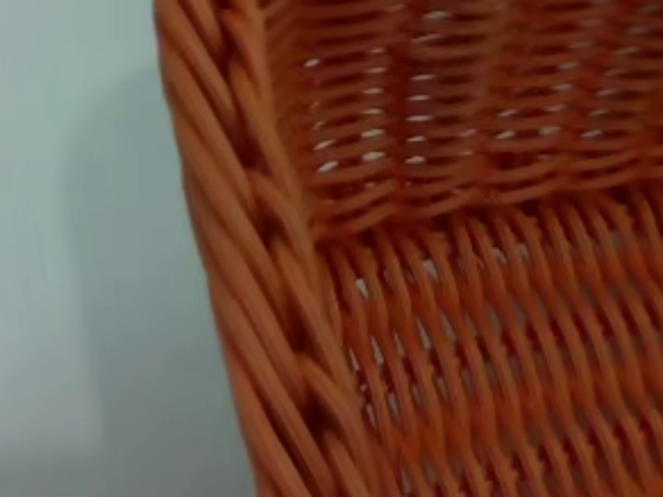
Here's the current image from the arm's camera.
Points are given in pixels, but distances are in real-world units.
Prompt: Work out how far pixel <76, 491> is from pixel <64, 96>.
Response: About 10.4cm apart.

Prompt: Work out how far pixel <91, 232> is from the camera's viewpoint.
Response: Somewhere near 34.0cm.

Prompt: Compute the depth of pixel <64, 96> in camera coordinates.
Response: Close to 35.6cm.

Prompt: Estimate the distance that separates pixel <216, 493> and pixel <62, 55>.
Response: About 12.5cm, straight-line.

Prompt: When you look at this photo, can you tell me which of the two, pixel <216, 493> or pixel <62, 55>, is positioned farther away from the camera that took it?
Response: Pixel <62, 55> sits farther back.

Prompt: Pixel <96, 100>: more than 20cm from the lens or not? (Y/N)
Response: Y

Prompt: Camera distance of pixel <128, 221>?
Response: Depth: 34.0cm.

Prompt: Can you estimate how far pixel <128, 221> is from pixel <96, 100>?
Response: Around 3.6cm, point to point.

